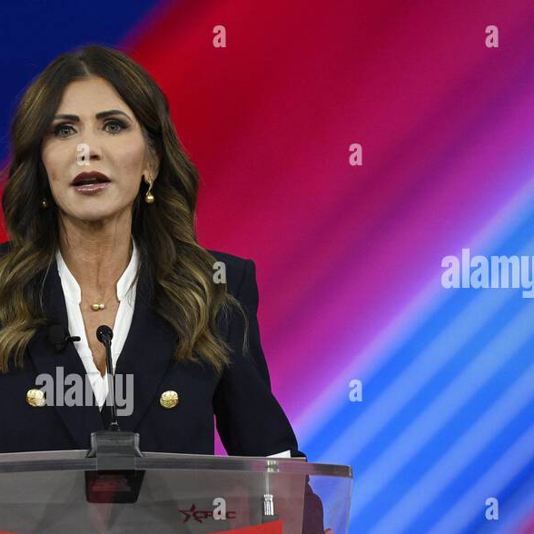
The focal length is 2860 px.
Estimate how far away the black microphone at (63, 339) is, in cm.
424.2
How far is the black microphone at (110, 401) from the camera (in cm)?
370.3
